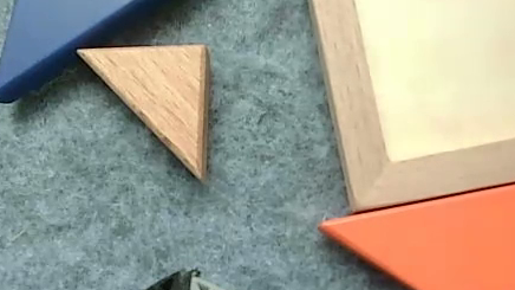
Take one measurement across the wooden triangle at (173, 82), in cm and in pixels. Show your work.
True size ≈ 2.4 cm
Edge pixels: (139, 116), (207, 50)
Size in pixels = √((207 − 139)² + (116 − 50)²) = 95 px
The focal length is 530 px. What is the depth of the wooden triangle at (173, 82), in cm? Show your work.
Distance from the camera = focal length × true size / size in pixels = 530 × 2.4 / 95 = 13.4 cm
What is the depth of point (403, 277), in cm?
12.1
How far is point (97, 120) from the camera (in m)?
0.144
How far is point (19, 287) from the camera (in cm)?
14.3
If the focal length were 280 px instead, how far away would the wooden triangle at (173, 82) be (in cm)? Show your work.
Distance from the camera = focal length × true size / size in pixels = 280 × 2.4 / 95 = 7.1 cm
